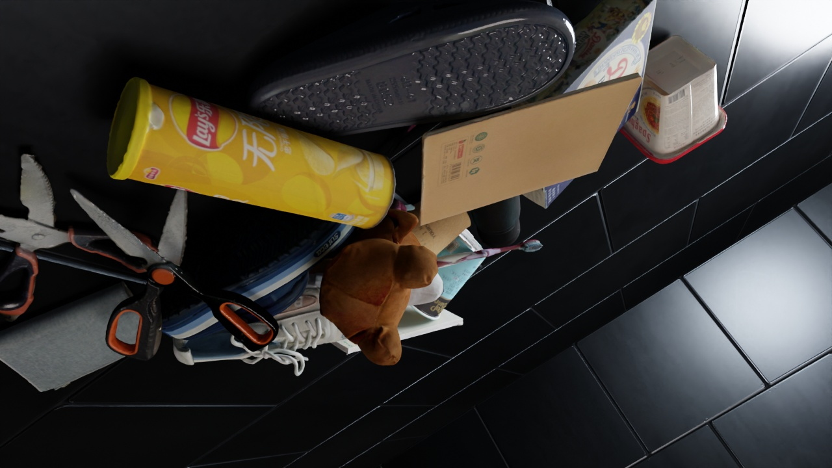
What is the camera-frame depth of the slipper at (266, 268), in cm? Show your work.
Edge pixels: (166, 289), (344, 241)
Actual size across the view ~ 19.0 cm
Apparent size = sqrt((344 - 166)**2 + (289 - 241)**2) = 184 px
Focal length ~ 600 px
Distance from the camera = focal length * actual size / apparent size = 600 * 19.0 / 184 = 62.0 cm
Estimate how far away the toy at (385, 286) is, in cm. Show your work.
Edge pixels: (410, 211), (352, 343)
Actual size across the view ~ 14.6 cm
Apparent size = sqrt((410 - 352)**2 + (343 - 211)**2) = 144 px
Distance from the camera = focal length * actual size / apparent size = 600 * 14.6 / 144 = 60.8 cm
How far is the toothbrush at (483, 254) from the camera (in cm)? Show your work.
Edge pixels: (436, 264), (541, 244)
Actual size across the view ~ 14.6 cm
Apparent size = sqrt((541 - 436)**2 + (264 - 244)**2) = 107 px
Distance from the camera = focal length * actual size / apparent size = 600 * 14.6 / 107 = 81.9 cm
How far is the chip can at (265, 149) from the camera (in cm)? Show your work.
Edge pixels: (111, 125), (395, 182)
Actual size across the view ~ 22.9 cm
Apparent size = sqrt((395 - 111)**2 + (182 - 125)**2) = 290 px
Distance from the camera = focal length * actual size / apparent size = 600 * 22.9 / 290 = 47.4 cm
